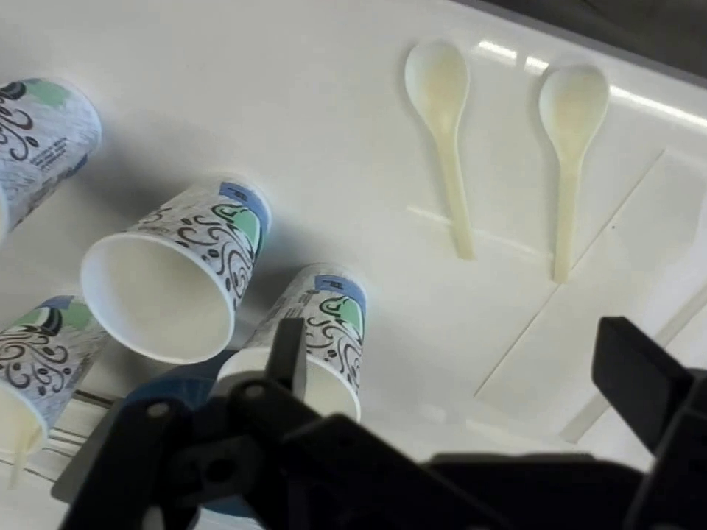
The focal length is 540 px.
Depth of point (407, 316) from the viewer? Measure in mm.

~417 millimeters

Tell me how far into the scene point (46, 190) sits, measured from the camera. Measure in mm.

~325 millimeters

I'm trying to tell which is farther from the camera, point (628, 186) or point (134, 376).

point (134, 376)

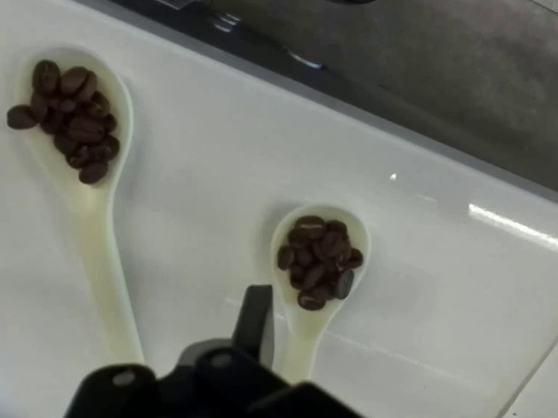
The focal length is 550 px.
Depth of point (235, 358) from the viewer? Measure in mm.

~114 millimeters

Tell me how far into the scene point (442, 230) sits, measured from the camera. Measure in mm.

~205 millimeters

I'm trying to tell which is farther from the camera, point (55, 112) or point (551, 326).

point (551, 326)

